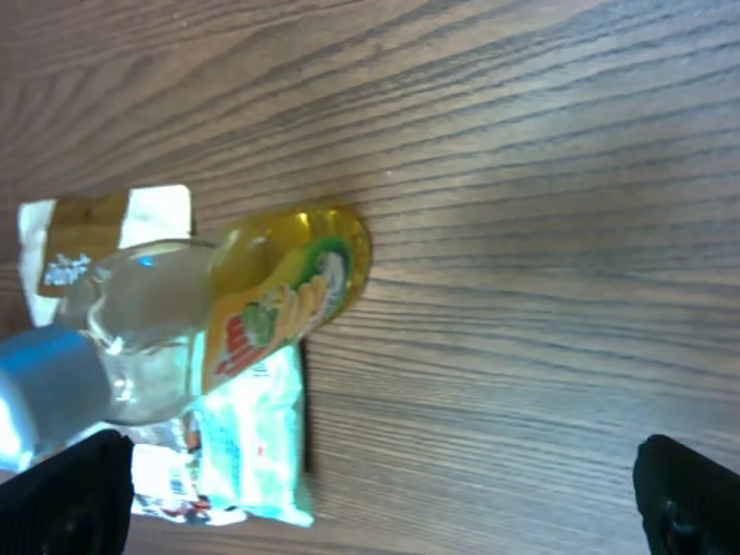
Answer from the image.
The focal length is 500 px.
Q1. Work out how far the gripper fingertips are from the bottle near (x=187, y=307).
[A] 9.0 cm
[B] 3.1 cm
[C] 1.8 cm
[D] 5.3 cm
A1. A

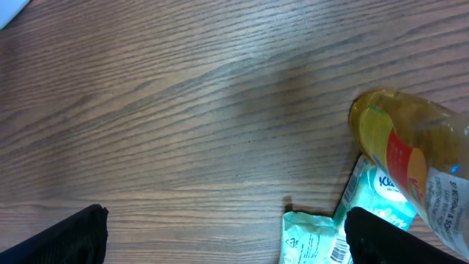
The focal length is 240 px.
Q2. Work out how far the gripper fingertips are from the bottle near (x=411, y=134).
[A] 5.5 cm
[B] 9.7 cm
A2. B

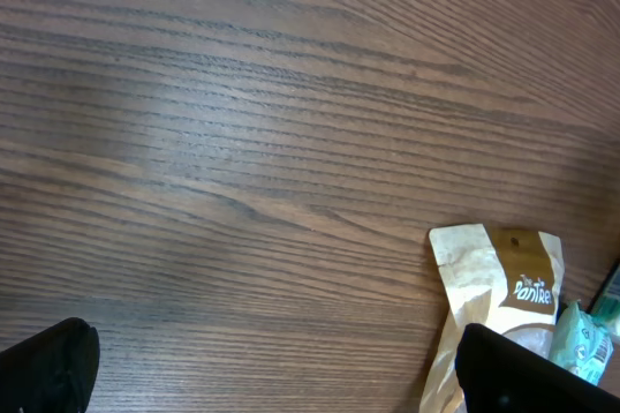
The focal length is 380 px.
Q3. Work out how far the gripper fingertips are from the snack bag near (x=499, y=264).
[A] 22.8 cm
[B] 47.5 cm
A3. A

